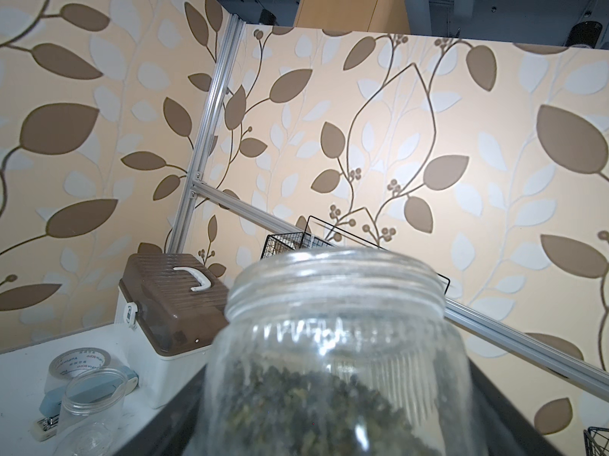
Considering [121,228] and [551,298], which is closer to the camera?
[551,298]

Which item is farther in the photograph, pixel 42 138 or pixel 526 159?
pixel 42 138

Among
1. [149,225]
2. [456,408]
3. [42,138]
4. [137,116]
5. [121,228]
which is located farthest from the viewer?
[149,225]

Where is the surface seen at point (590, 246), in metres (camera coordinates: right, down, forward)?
(0.520, 0.031, 0.407)

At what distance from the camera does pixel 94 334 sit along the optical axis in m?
0.786

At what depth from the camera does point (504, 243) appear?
0.474 meters

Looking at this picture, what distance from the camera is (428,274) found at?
3.27 inches

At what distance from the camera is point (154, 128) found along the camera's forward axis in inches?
32.14

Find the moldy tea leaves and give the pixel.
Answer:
[318, 407]

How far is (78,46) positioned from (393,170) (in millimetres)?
772

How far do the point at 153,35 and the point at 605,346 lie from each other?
1206 millimetres

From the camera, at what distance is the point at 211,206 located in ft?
3.048

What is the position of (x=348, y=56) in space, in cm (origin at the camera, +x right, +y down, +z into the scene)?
(12.1, -43.4, 67.6)

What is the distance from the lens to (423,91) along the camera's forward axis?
0.566m

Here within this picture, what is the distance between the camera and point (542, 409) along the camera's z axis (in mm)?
441

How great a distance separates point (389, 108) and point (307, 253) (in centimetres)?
63.1

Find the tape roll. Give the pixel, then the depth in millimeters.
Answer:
[80, 361], 658 millimeters

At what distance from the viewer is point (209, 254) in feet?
3.031

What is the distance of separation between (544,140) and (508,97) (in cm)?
10.7
